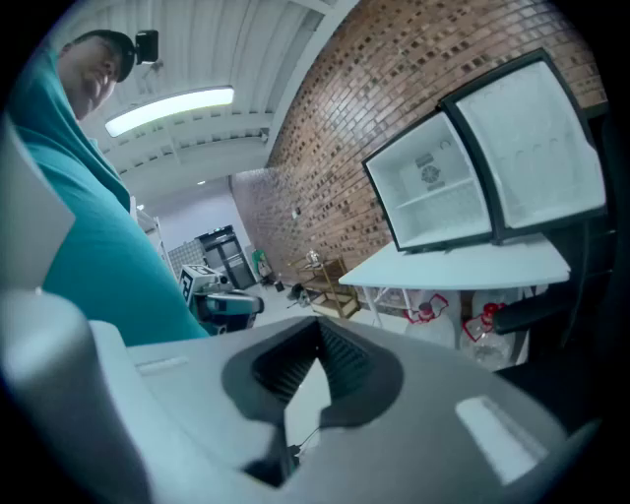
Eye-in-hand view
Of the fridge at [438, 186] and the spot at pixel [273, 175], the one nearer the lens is the fridge at [438, 186].
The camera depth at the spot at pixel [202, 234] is 16 ft.
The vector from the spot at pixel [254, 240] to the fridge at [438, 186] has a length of 18 ft.
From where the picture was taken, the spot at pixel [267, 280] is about 16 ft away.
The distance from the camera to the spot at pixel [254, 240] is 18 ft.
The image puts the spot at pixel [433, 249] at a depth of 2 ft.
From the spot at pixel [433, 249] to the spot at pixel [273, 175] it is 8 ft.
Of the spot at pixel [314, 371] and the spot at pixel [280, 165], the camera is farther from the spot at pixel [280, 165].
